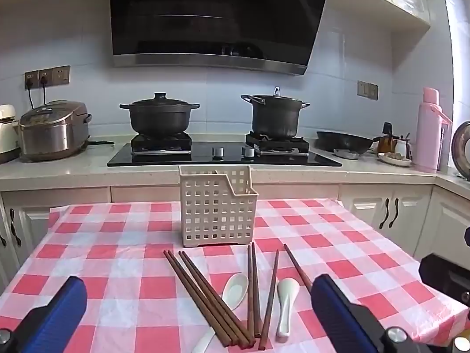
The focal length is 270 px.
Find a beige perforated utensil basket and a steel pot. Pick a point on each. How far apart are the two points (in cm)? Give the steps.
Beige perforated utensil basket: pixel (218, 197), depth ~ 50.3 cm
Steel pot: pixel (275, 114), depth ~ 96.3 cm
Difference across the image ~ 40.9 cm
Depth difference = 96.3 - 50.3 = 46.0 cm
Distance = sqrt(difference across the image**2 + depth difference**2) = sqrt(40.9**2 + 46.0**2) = 61.6 cm
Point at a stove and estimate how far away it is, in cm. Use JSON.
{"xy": [179, 149], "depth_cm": 95.1}
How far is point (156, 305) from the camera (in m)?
0.37
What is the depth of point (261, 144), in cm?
98.1
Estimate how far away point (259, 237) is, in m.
0.58
